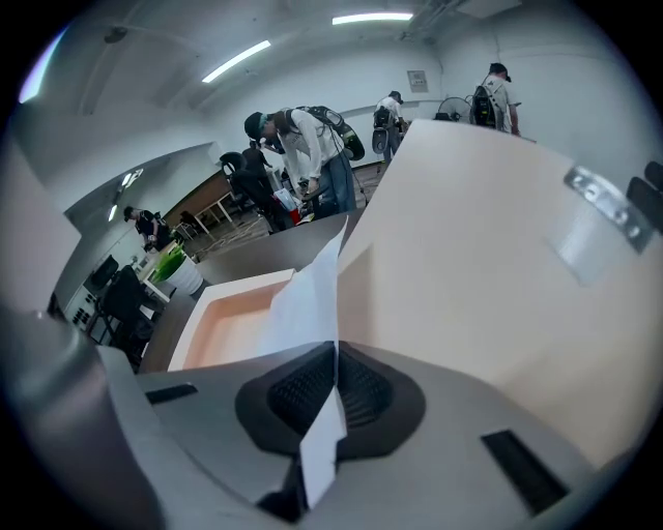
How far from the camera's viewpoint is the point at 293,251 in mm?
389

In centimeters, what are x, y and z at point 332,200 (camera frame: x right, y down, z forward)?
(-1.8, -58.2, 132.8)

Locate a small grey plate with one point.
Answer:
[603, 212]

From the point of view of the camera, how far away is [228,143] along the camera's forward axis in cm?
291.8

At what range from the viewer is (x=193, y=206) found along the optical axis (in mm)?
3888

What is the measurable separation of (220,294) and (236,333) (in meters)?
0.082

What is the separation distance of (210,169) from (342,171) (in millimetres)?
4498

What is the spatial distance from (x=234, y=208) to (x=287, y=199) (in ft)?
13.700

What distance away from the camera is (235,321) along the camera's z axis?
267 mm

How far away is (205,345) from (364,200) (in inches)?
94.72

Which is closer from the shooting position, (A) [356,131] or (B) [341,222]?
(B) [341,222]

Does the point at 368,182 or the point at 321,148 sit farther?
the point at 368,182

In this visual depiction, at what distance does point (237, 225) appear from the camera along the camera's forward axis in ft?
11.249

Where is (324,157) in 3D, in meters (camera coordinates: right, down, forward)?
(-0.075, -0.877, 1.121)

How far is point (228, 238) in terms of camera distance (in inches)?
118.64

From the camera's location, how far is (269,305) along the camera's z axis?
0.877ft

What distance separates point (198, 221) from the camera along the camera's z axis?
12.465 feet

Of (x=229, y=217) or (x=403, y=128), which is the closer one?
(x=403, y=128)
